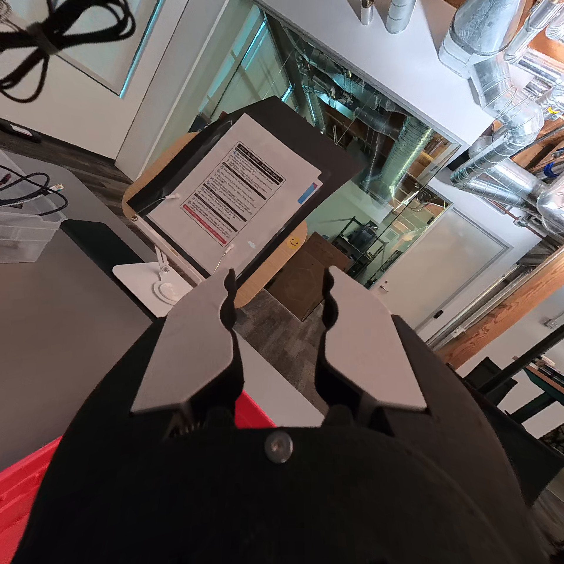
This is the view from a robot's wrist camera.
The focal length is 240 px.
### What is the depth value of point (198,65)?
Around 287 centimeters.

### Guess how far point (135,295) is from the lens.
Around 49 centimeters.

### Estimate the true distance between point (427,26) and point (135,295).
Around 325 centimeters.

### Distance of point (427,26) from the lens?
Around 212 centimeters.

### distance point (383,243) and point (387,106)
Around 205 centimeters.

